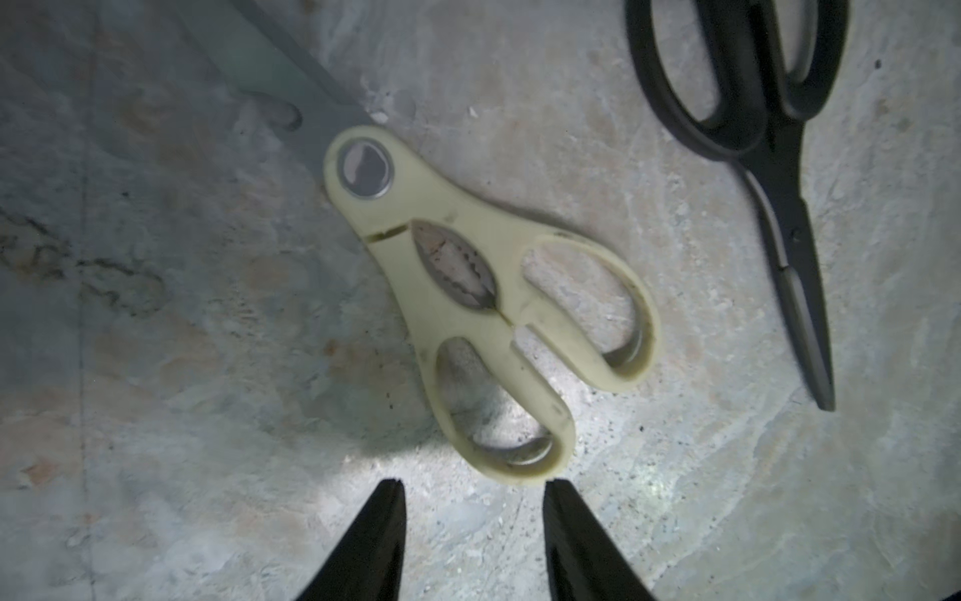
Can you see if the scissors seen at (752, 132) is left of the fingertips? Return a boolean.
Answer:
false
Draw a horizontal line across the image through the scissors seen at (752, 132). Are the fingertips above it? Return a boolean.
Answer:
False.
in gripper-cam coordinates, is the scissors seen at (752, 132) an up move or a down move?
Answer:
Seen from the hand camera, aiming at the scissors seen at (752, 132) calls for a shift up.
